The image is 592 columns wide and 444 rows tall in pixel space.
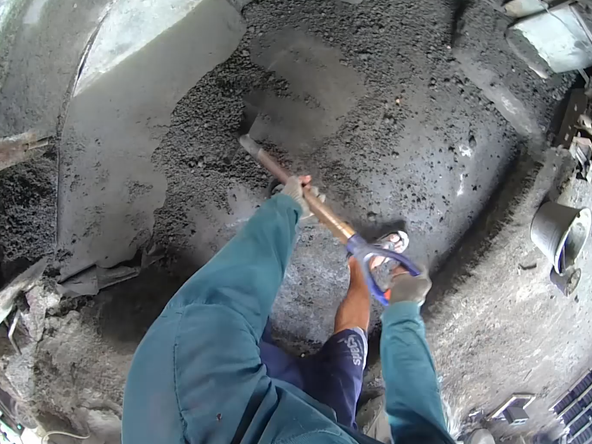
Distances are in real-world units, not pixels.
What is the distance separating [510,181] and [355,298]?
0.823m

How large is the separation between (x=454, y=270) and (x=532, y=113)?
0.744 m

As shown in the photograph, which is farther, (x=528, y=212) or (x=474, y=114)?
(x=474, y=114)

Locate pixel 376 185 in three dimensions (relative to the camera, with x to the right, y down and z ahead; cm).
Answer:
(31.0, -14.3, 99.2)

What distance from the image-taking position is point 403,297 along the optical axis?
0.493 m

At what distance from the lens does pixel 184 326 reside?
0.630 ft

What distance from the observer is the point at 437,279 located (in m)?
1.034

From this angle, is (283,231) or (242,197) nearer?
(283,231)

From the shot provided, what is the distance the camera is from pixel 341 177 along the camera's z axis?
1007 millimetres

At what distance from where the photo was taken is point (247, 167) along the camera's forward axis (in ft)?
3.410

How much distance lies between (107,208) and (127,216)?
0.130 meters

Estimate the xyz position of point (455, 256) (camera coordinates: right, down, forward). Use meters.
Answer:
(0.672, 0.151, 0.972)

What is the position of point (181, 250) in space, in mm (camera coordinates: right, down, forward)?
(-562, 139, 1215)

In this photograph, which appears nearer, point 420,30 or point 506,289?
point 420,30

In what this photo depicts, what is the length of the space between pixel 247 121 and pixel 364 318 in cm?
76.5

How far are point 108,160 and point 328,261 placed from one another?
0.928m

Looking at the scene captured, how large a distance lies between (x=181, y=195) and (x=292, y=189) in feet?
2.120

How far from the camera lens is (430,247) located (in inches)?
40.89

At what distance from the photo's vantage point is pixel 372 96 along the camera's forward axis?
34.32 inches

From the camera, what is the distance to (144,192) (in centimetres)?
93.7

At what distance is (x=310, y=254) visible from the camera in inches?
44.28

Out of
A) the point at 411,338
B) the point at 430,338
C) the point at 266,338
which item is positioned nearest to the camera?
the point at 411,338

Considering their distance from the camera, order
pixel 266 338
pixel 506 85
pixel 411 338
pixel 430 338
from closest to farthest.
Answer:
pixel 411 338
pixel 506 85
pixel 430 338
pixel 266 338
